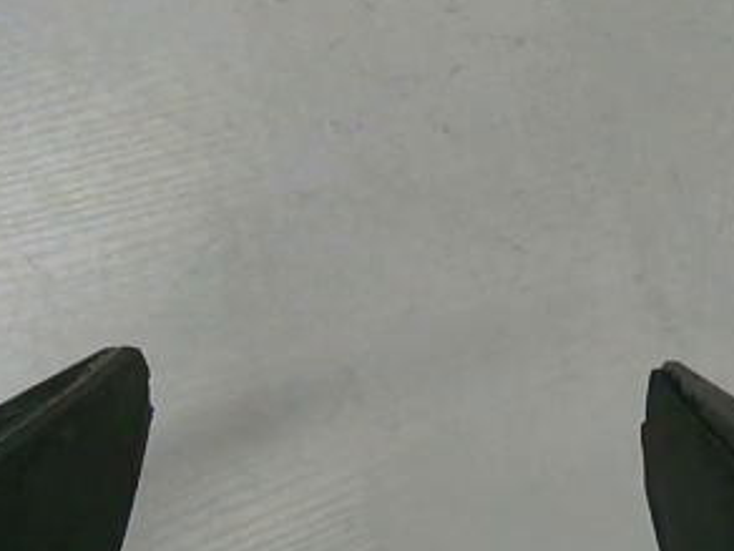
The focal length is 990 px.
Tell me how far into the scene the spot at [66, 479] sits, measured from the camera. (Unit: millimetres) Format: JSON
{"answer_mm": 120}
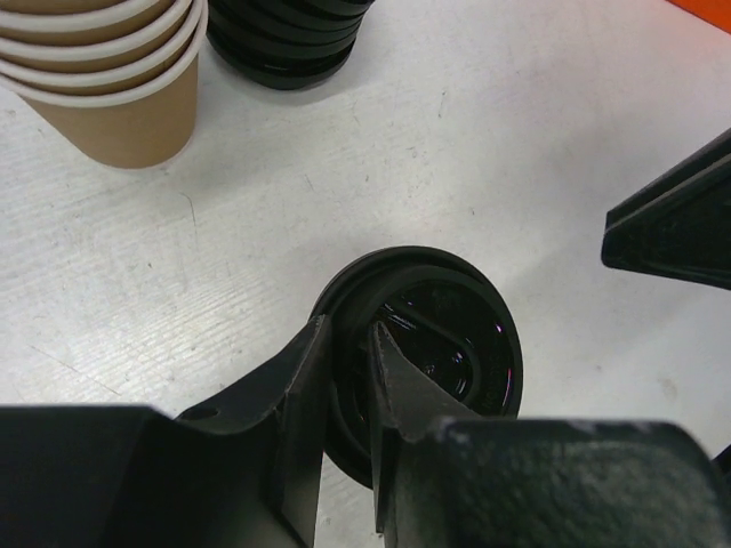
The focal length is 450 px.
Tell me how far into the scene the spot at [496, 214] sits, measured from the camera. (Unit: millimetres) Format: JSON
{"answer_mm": 293}
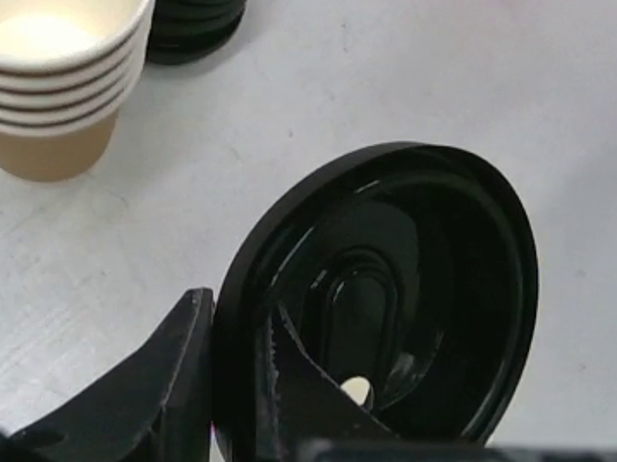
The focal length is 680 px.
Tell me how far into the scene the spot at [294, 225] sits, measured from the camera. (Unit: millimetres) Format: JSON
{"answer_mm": 132}
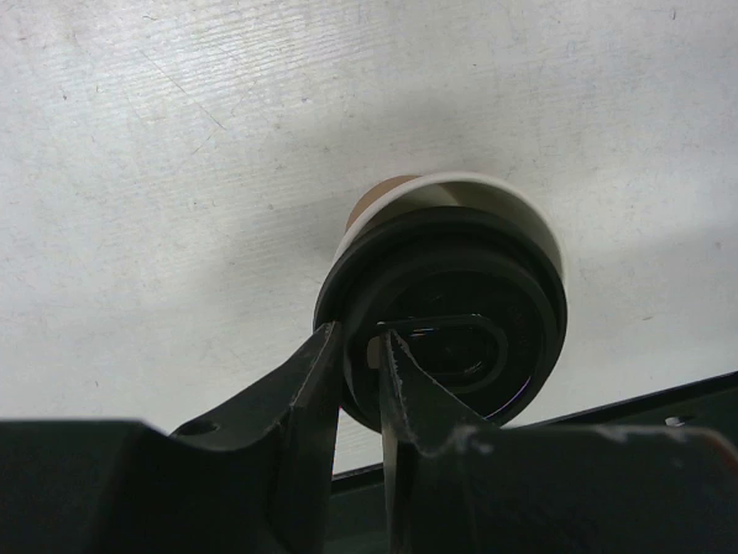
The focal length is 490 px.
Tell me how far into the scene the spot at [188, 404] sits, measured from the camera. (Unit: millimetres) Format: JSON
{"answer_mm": 280}
